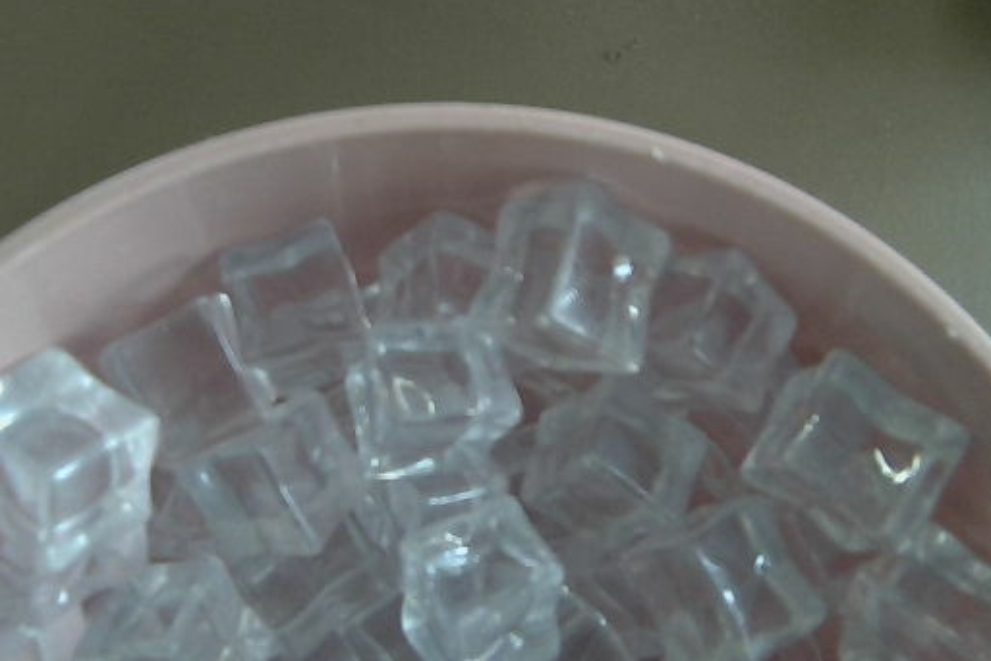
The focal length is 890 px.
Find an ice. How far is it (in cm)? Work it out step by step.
Position in the image: (481, 584)
Edge pixels: (404, 634), (554, 559)
Apparent size = sqrt((554 - 404)^2 + (634 - 559)^2) = 168 px
Physical size: about 3.0 cm
Depth = focal length * physical size / apparent size = 890 * 3.0 / 168 = 15.9 cm
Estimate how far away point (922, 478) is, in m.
0.136
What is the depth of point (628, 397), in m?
0.153
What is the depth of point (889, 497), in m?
0.138
